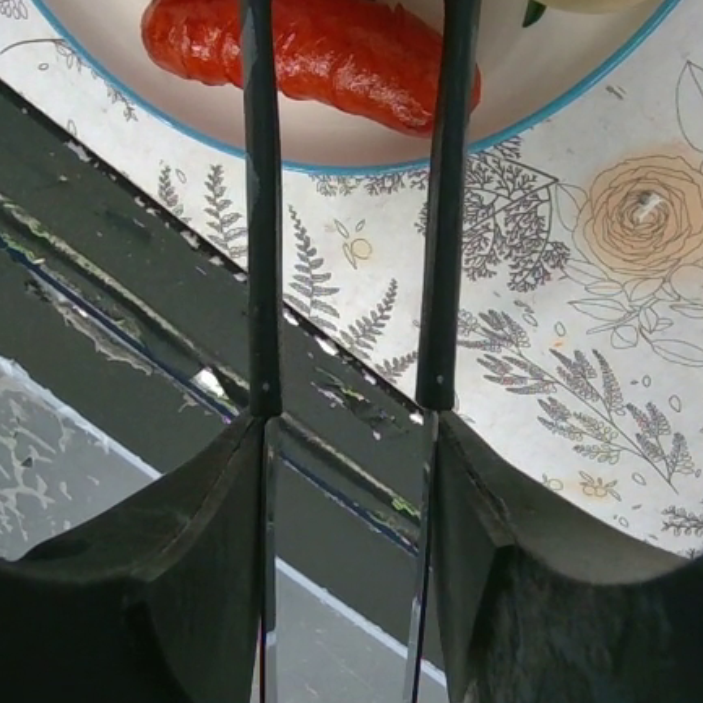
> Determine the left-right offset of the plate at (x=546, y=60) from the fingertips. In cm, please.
My estimate is 5.0 cm to the right.
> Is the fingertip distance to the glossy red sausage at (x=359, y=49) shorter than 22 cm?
Yes
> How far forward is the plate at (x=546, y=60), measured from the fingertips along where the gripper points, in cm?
The plate at (x=546, y=60): 8.6 cm.
